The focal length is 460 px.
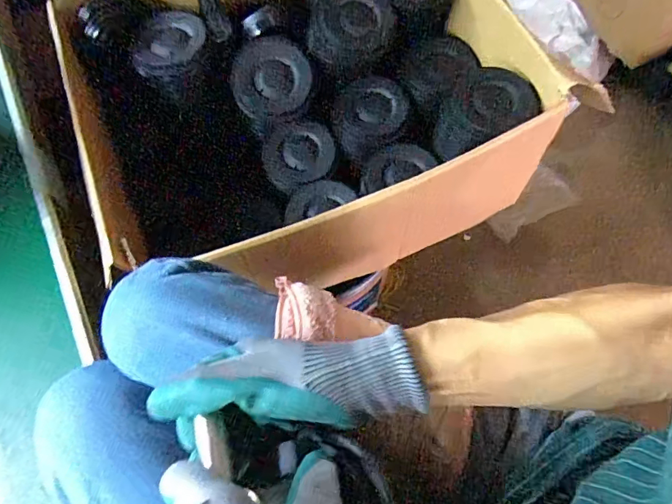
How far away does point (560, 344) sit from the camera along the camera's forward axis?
0.948ft

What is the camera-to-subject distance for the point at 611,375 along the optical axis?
11.35 inches

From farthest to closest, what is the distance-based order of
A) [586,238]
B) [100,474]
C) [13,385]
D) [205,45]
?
[586,238] > [205,45] > [13,385] > [100,474]

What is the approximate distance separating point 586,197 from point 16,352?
61.47 inches

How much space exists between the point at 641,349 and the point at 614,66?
1649 mm

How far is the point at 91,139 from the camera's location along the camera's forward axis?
0.594 meters

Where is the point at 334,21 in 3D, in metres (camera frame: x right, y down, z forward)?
(-0.002, -0.355, 0.708)

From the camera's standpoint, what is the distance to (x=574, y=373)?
0.951 ft

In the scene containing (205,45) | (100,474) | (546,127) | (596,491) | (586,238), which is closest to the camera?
(596,491)

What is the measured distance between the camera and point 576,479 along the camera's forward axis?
343mm

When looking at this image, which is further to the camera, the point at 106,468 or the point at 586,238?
the point at 586,238

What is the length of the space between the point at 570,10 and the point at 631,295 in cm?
161.7

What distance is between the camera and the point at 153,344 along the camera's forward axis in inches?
13.70

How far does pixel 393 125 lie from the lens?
70.6 centimetres

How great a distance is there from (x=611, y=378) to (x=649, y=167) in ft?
4.925

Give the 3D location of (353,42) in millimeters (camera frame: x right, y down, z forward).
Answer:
(27, -323, 710)

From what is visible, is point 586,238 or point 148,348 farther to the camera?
point 586,238

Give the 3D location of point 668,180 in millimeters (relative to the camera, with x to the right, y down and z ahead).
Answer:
(1049, -225, 1451)

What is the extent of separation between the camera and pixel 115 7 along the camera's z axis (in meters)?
0.657

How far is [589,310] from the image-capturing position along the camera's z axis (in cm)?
29.0

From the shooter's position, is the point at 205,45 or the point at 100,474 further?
the point at 205,45

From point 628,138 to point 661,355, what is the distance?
58.04 inches

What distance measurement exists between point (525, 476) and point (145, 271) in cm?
34.1
